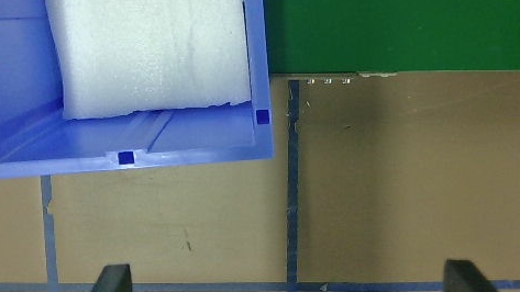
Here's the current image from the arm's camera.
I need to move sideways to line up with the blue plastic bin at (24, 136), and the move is 0.179 meters left.
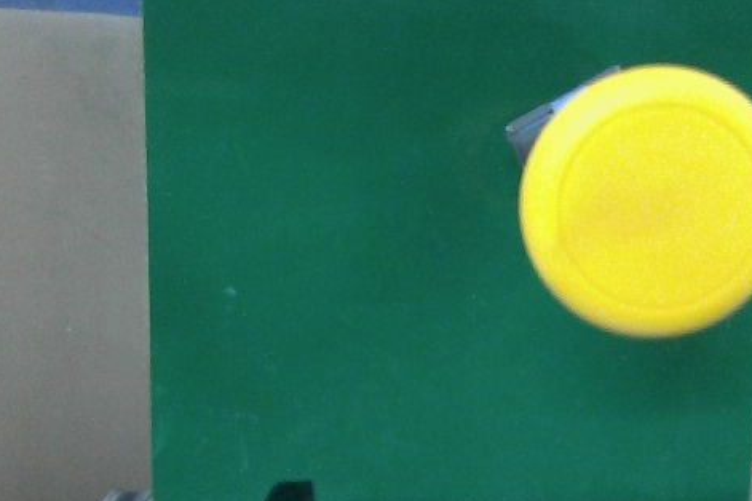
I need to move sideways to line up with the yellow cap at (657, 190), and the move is 0.020 meters right.
